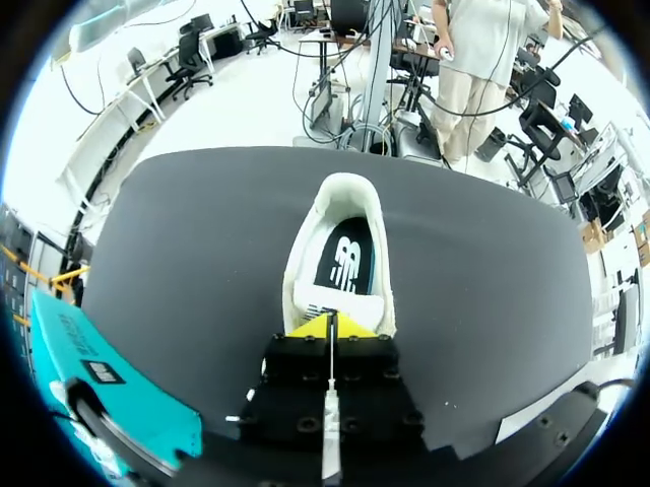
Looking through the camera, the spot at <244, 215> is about 0.271 m away.
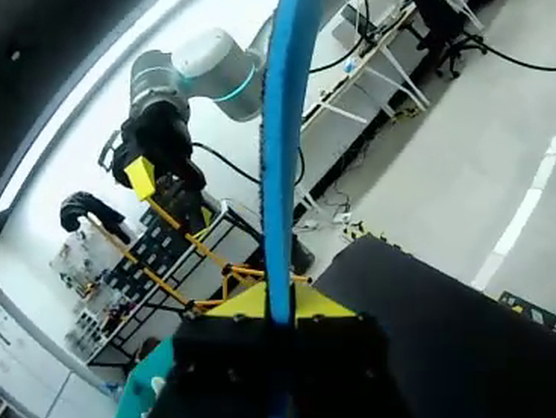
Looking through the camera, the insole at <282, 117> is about 0.078 m away.
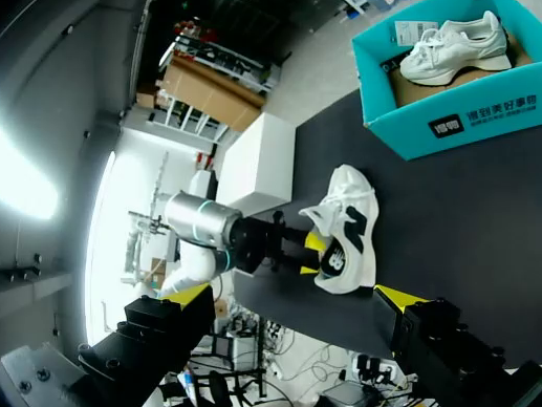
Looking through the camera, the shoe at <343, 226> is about 0.404 m away.
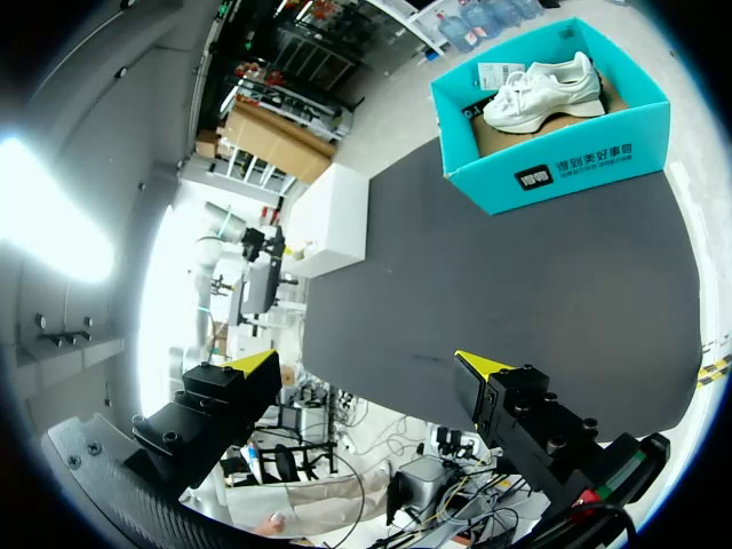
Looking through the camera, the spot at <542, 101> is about 0.268 m away.
